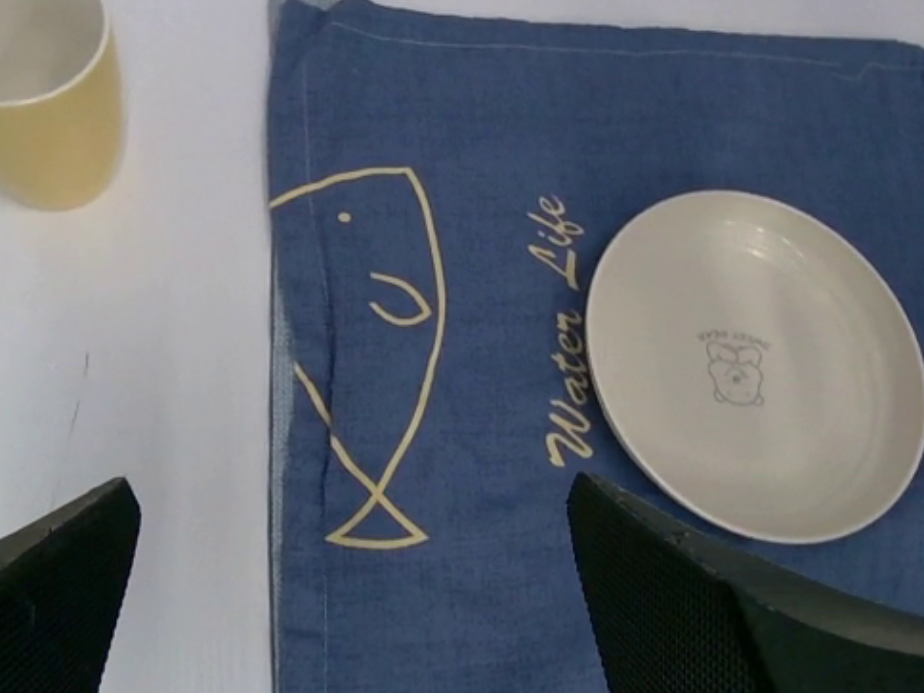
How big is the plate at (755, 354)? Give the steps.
Physical size ≈ 19.9 cm
Opposite edges: (621, 231), (892, 503)
Size in the image = √((892 − 621)² + (503 − 231)²) = 384 px
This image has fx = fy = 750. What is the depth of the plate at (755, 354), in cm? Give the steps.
Distance from the camera = focal length × physical size ÷ size in the image = 750 × 19.9 ÷ 384 = 38.9 cm
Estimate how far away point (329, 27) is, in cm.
42.2
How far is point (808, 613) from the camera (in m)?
0.079
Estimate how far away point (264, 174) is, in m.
0.400
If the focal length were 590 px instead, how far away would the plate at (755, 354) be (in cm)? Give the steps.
Distance from the camera = focal length × physical size ÷ size in the image = 590 × 19.9 ÷ 384 = 30.6 cm
